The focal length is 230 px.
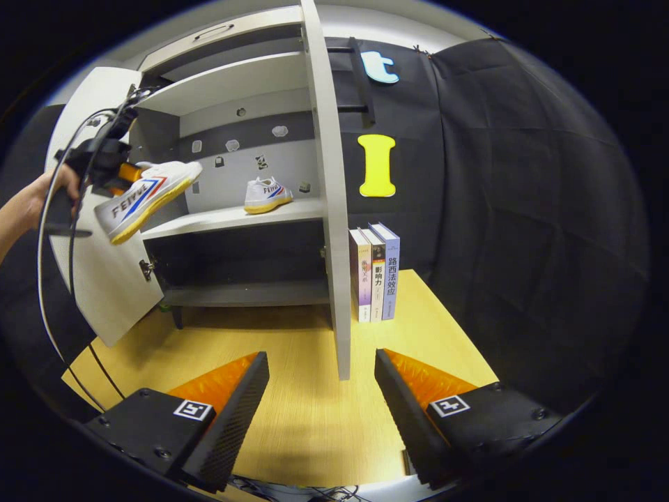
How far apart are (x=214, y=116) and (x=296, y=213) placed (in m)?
0.558

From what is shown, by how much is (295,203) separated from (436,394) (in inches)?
21.18

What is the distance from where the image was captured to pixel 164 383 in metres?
0.307

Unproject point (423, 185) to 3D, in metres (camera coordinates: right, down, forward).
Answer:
(0.388, -0.318, 0.871)

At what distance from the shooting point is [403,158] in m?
0.811

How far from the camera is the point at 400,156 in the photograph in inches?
31.74

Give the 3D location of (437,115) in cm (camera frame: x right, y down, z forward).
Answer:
(50.0, -71.7, 76.7)

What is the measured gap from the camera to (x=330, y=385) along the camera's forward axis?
36.4 centimetres

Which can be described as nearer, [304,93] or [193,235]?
[304,93]

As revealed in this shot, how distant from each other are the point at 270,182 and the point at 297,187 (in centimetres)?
18.5

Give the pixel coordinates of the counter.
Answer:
[317,425]

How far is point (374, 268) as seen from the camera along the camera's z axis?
509 millimetres

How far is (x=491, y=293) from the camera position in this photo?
74.9 centimetres

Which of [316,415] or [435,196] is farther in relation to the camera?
[435,196]

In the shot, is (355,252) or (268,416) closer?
(268,416)

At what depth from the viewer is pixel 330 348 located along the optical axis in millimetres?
472

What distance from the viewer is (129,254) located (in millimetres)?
346

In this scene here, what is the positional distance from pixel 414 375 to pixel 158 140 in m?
0.805
